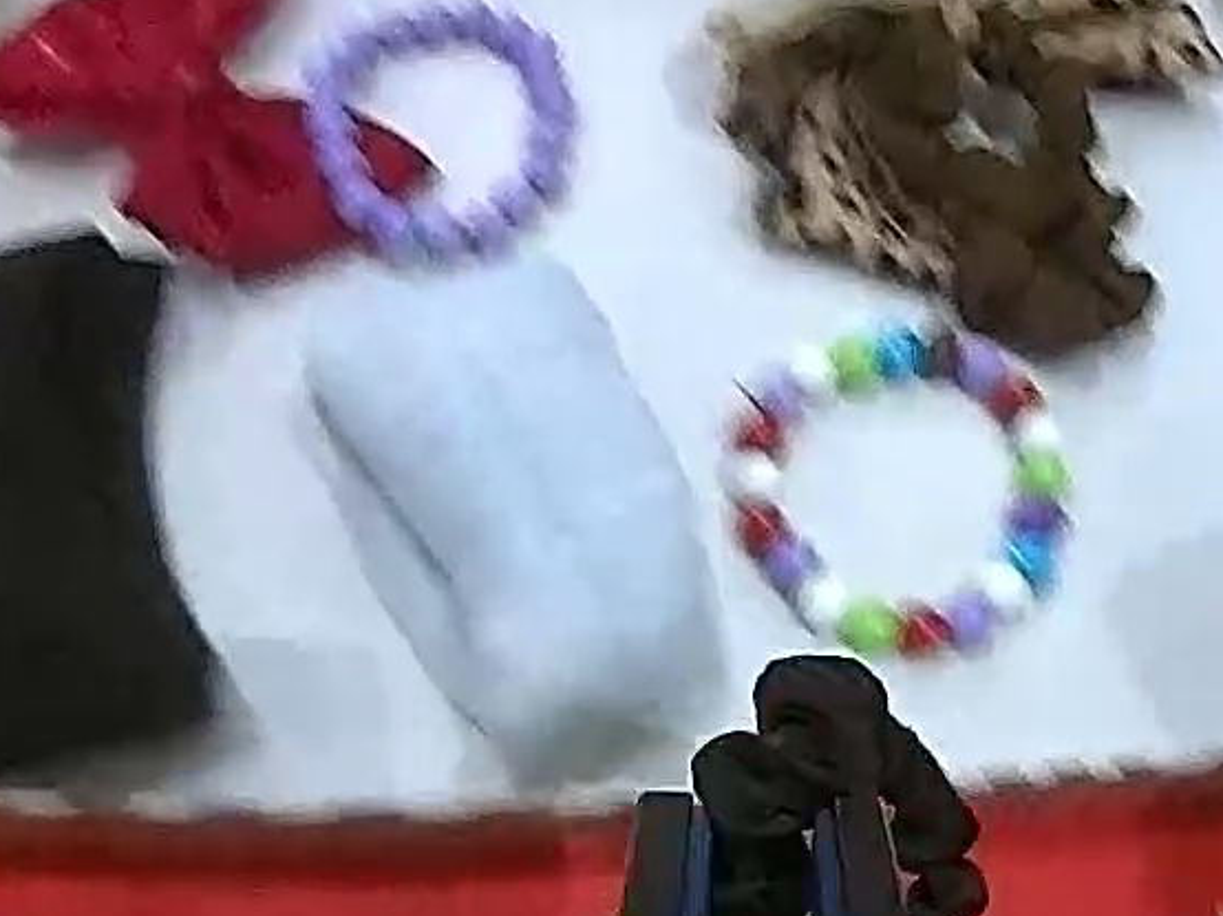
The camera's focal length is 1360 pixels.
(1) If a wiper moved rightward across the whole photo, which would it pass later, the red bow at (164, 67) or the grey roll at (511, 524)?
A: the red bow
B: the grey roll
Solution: B
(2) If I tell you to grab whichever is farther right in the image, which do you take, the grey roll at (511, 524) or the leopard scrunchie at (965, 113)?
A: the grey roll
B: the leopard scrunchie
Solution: B
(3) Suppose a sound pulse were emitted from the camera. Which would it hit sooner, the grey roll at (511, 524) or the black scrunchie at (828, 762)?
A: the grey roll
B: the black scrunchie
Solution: B
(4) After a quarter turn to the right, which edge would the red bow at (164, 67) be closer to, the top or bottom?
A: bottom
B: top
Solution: B
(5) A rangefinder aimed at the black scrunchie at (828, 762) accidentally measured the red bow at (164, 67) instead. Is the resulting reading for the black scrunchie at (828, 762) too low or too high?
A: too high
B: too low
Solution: A
